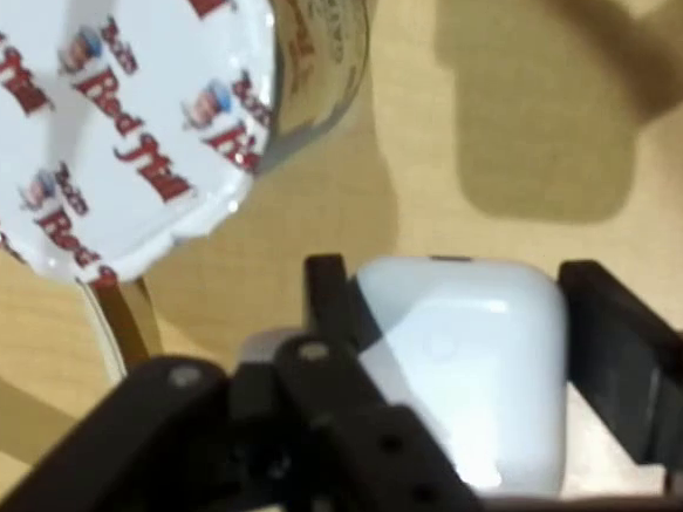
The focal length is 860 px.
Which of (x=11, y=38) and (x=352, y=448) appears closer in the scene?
(x=352, y=448)

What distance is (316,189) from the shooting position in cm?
25.2

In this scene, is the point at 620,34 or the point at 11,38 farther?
the point at 620,34

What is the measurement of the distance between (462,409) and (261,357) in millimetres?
49

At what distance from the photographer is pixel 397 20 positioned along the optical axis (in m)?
0.229

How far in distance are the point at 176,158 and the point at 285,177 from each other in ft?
0.290

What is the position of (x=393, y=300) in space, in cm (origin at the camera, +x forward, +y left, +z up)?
(16.9, -1.0, -0.9)

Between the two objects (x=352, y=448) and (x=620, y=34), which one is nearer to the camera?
(x=352, y=448)

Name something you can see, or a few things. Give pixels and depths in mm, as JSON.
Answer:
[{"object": "cup", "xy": [90, 42], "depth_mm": 168}]

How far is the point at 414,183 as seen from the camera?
0.789 feet

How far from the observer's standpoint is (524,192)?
0.230 metres

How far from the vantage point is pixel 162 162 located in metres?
0.169

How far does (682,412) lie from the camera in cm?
11.7

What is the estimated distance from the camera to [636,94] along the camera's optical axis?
21.3 centimetres

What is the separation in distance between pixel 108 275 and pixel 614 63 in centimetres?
13.1

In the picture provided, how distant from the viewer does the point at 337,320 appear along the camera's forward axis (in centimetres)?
13.9

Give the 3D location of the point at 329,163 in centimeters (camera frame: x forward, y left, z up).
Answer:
(24.9, 0.4, 2.7)
